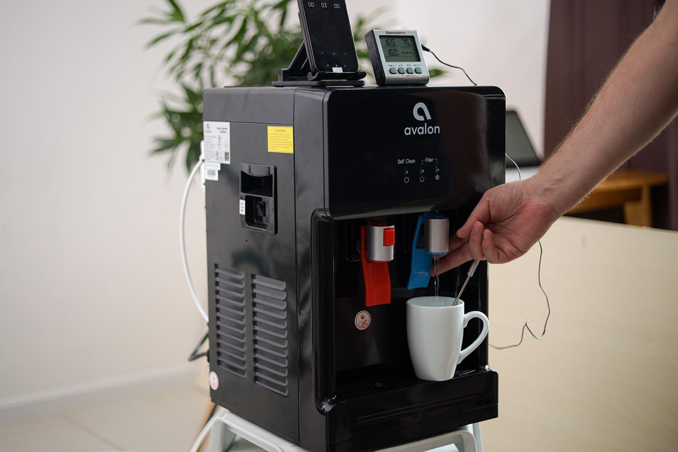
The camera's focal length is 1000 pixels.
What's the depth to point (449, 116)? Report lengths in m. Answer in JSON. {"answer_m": 1.28}
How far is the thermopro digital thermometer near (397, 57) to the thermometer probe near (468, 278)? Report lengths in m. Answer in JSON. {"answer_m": 0.31}
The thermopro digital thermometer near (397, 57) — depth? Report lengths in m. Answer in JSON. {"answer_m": 1.32}
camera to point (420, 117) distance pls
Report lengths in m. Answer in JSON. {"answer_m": 1.26}
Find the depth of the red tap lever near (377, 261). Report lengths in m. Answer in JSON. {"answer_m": 1.28}
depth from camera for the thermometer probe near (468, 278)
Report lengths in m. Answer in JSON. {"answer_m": 1.36}
